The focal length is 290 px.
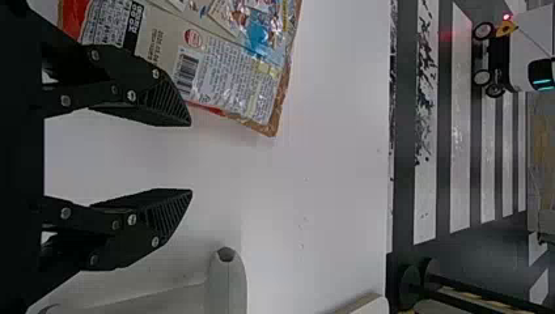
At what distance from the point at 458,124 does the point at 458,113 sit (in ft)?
0.389

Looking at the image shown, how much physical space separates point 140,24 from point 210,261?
0.748 feet

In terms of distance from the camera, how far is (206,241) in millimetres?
294

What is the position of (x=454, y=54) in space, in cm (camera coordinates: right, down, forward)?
(170.3, -100.1, 277.7)

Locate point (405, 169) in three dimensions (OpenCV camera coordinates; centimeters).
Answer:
(91.4, 10.2, 210.6)

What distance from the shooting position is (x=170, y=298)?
0.754 feet

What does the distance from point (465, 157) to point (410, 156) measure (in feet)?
3.948

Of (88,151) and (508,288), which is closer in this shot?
(88,151)

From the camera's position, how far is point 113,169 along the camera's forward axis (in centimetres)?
24.1

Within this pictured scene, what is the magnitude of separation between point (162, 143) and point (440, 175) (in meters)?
2.722

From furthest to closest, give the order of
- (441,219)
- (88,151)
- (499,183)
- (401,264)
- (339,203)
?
(499,183) > (441,219) > (401,264) > (339,203) > (88,151)

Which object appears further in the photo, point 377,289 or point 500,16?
point 500,16

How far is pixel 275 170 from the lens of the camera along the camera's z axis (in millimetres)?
356

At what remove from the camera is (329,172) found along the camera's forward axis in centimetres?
42.1

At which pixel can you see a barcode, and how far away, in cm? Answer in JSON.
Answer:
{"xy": [186, 72], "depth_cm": 24.1}

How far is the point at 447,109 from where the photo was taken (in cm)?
263.4

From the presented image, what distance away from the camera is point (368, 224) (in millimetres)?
484

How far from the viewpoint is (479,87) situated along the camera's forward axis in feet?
10.797

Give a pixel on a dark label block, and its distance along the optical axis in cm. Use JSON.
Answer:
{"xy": [134, 25], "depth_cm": 21.0}
